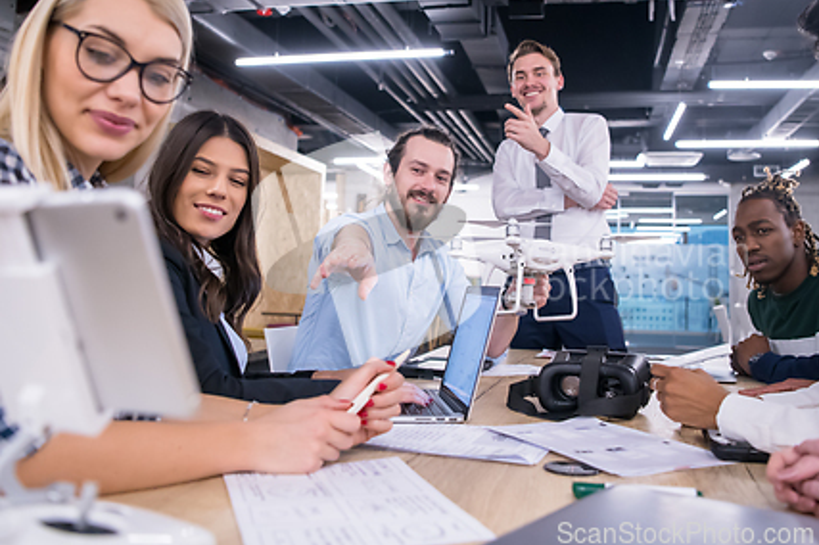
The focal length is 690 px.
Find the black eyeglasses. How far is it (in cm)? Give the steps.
Position in the image: (121, 62)
Edges: (60, 23), (183, 91)
Size in pixels = sqrt((183 - 60)^2 + (91 - 23)^2) = 141 px
True size ≈ 13.8 cm
Distance = focal length * true size / size in pixels = 690 * 13.8 / 141 = 67.5 cm
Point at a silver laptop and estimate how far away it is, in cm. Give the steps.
Position in the image: (461, 361)
Edges: (434, 421), (493, 288)
Size in pixels = sqrt((493 - 434)^2 + (421 - 288)^2) = 145 px
True size ≈ 23.3 cm
Distance = focal length * true size / size in pixels = 690 * 23.3 / 145 = 110.9 cm
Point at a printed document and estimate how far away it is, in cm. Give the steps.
Position in the image: (612, 446)
Edges: (493, 426), (725, 463)
Size in pixels = sqrt((725 - 493)^2 + (463 - 426)^2) = 235 px
True size ≈ 29.0 cm
Distance = focal length * true size / size in pixels = 690 * 29.0 / 235 = 85.1 cm
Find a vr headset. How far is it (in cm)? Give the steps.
Position in the image: (585, 384)
Edges: (509, 396), (649, 377)
Size in pixels = sqrt((649 - 509)^2 + (396 - 377)^2) = 141 px
True size ≈ 21.6 cm
Distance = focal length * true size / size in pixels = 690 * 21.6 / 141 = 105.7 cm
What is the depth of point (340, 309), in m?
1.676
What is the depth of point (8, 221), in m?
0.424
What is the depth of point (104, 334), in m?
0.452
